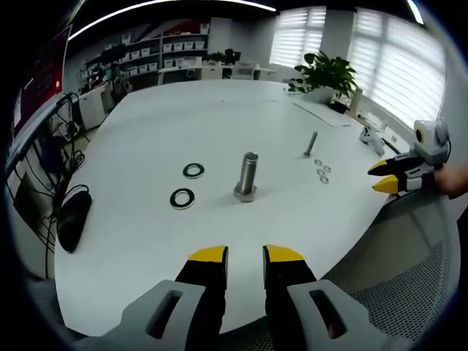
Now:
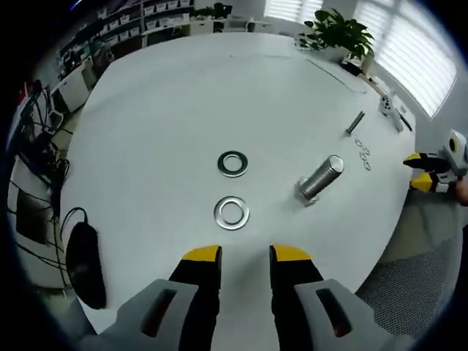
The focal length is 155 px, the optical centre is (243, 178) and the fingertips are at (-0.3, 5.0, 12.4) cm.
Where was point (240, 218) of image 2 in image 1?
[187, 202]
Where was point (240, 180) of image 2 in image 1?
[195, 180]
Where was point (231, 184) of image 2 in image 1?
[188, 182]
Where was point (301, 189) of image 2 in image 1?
[237, 187]
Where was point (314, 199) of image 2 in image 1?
[250, 197]
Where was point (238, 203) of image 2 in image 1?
[188, 194]
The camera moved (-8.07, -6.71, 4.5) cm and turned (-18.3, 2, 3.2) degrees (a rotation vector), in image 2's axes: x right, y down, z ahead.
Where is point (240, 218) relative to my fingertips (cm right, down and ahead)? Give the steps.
In image 1: (187, 202)
Lens distortion: small
Without the rotation = (187, 202) rotated by (18.3, -2, -3.2) degrees = (181, 155)
Parallax in y = 155 - 218 = -63 px
Pixels from centre = 155 - 178 = -23 px
Depth = (focal length · move down - pixels from centre · move ahead) / parallax = (155 · (-6.71) - (-23) · 4.5) / (-63) = (-1040.05 - (-103.5)) / (-63) = -936.55 / (-63) = 14.9 cm
Right of the camera ≈ -0.3 cm
Down from the camera ≈ 4.0 cm
Offset = (right, down, depth) - fingertips = (-0.3, 4.0, 14.9) - (-0.3, 5.0, 12.4) = (0.0, -1.0, 2.5) cm
Between the fingers? no
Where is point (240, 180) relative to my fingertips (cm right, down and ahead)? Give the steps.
In image 1: (195, 180)
Lens distortion: small
Without the rotation = (195, 180) rotated by (18.3, -2, -3.2) degrees = (185, 132)
Parallax in x = 185 - 240 = -55 px
Pixels from centre = 185 - 243 = -58 px
Depth = (focal length · move right - pixels from centre · move ahead) / parallax = (155 · (-8.07) - (-58) · 4.5) / (-55) = (-1250.85 - (-261)) / (-55) = -989.85 / (-55) = 18.0 cm
Right of the camera = (x - centre x) · depth / focal length = (240 - 243) · 18.0 / 155 = -0.3 cm
Down from the camera = (y - centre y) · depth / focal length = (180 - 178) · 18.0 / 155 = 0.2 cm
Offset = (right, down, depth) - fingertips = (-0.3, 0.2, 18.0) - (-0.3, 5.0, 12.4) = (0.0, -4.8, 5.6) cm
Between the fingers? no
